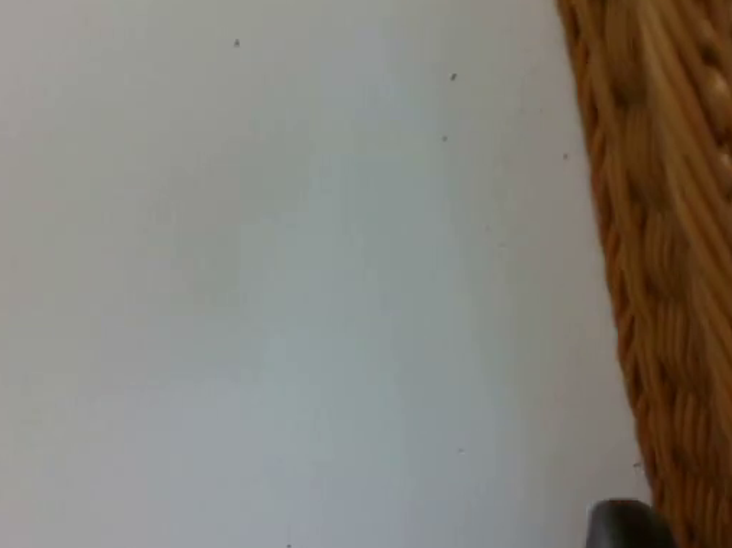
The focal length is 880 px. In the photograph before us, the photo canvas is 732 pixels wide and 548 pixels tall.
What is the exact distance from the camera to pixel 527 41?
0.23m

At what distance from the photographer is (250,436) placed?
0.681 ft

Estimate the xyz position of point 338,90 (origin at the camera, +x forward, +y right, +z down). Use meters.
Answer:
(0.214, -0.007, -0.044)

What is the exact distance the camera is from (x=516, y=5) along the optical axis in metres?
0.23

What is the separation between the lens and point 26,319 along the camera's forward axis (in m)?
0.19

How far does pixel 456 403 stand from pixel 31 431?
104mm

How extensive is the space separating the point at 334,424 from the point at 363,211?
0.05 meters

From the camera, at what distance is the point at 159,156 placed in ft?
0.65

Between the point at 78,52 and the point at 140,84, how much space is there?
0.045 feet

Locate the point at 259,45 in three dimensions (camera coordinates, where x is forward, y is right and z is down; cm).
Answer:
(20.6, -2.4, -5.2)

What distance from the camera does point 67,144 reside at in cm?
18.9

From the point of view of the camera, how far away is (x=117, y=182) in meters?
0.19

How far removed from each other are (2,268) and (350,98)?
8.8 centimetres

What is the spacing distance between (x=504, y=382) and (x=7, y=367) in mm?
123

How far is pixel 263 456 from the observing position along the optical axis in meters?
0.21

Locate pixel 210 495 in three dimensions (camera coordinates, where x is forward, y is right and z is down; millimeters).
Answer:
(204, -36, 51)

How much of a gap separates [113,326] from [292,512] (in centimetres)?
6.2

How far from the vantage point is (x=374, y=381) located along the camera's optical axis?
0.726ft
